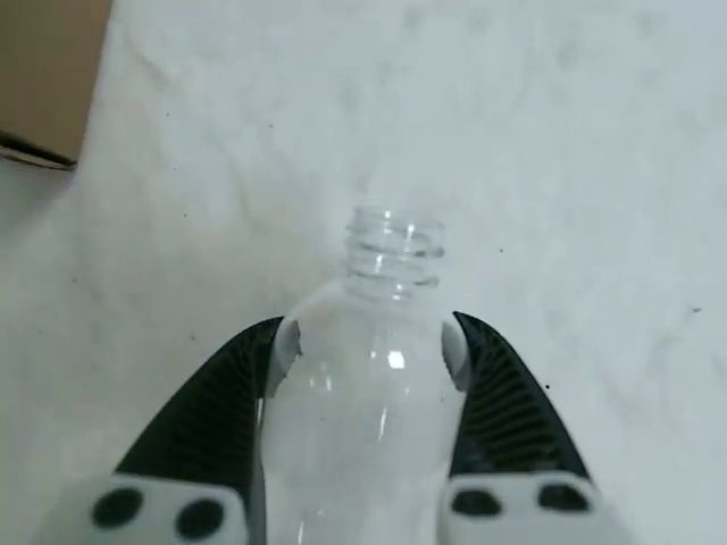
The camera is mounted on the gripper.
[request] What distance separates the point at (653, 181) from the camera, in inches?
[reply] About 6.7 inches
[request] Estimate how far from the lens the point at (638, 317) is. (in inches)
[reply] About 6.5 inches
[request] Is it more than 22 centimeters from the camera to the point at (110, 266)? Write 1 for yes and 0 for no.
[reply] 0
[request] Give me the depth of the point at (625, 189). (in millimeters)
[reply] About 169 millimeters
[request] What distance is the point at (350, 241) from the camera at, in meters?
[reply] About 0.167 meters
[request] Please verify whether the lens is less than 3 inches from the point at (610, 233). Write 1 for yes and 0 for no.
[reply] 0
